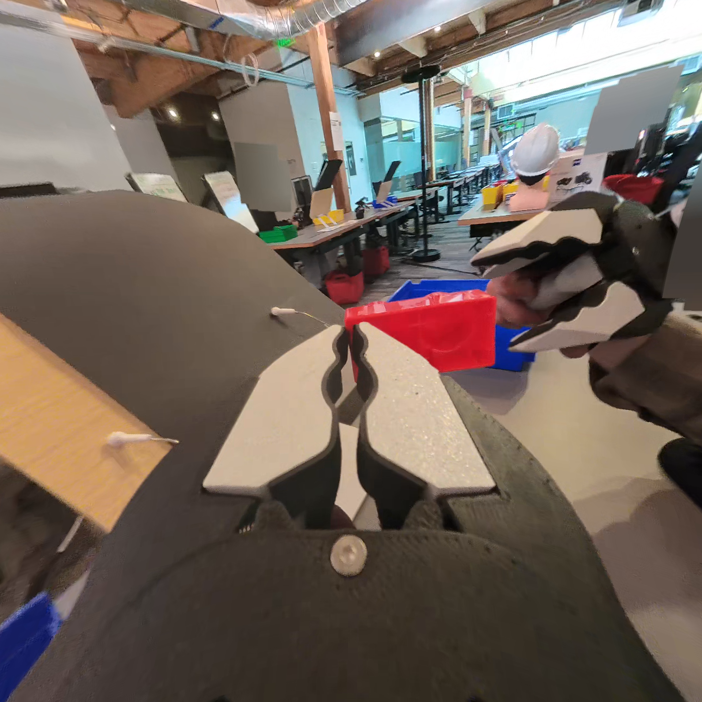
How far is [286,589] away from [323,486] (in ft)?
0.088

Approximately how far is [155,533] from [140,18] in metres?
5.974

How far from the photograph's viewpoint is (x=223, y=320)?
0.308 m

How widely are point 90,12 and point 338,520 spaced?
433.4 centimetres

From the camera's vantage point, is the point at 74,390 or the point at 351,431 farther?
the point at 351,431

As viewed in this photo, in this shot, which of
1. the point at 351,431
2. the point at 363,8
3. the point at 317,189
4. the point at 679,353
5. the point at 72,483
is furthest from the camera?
the point at 363,8

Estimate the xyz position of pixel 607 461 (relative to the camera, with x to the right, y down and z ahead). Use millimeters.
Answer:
(313, 135, 361)

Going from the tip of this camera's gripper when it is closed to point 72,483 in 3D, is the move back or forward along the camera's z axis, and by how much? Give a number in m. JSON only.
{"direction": "forward", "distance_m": 0.034}

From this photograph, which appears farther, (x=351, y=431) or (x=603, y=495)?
(x=351, y=431)

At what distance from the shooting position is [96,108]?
132.66 inches

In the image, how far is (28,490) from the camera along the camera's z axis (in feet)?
4.886

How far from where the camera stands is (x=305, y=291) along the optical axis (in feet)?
1.361

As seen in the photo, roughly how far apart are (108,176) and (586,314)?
497.6 cm

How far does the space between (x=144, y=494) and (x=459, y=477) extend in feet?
0.221

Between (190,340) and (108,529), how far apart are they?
0.151 m

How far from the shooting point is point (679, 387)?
0.261 meters

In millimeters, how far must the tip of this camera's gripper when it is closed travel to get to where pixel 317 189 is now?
2726

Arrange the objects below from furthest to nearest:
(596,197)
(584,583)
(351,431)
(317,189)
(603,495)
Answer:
(317,189)
(351,431)
(603,495)
(596,197)
(584,583)

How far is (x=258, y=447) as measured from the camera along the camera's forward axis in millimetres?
71

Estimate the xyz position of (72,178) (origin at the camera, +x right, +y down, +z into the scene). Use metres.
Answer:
(-3.066, -1.898, 3.243)

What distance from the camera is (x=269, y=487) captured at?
0.063m

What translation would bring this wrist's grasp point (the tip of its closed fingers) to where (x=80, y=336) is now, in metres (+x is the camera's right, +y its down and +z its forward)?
(-0.207, 0.000, 0.082)

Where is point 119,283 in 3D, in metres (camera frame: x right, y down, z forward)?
(-0.215, -0.062, 0.274)

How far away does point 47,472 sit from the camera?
0.572 feet

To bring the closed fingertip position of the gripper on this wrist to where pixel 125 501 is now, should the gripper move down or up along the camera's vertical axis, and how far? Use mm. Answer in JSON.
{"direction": "down", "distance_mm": 105}

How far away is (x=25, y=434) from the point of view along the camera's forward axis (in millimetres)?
177

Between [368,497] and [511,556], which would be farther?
[368,497]
